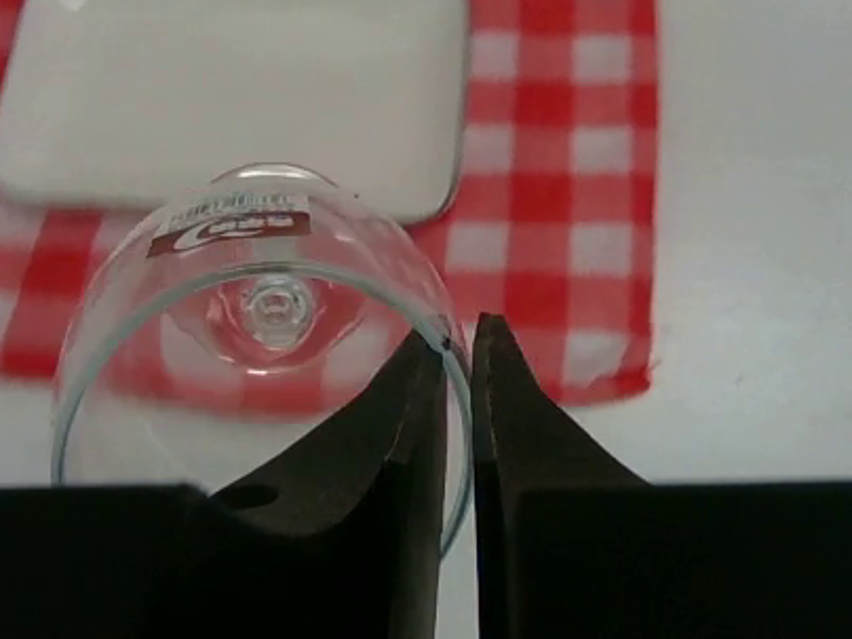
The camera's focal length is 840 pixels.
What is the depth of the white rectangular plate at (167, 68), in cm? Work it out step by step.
Physical span ≈ 25.2 cm
Edges: (8, 73), (463, 93)
Apparent span = √((463 - 8)² + (93 - 73)²) = 455 px
Distance from the camera = focal length × physical span / apparent span = 840 × 25.2 / 455 = 46.5 cm
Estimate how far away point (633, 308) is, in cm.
42.7
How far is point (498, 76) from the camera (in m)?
0.48
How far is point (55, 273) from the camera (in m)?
0.44
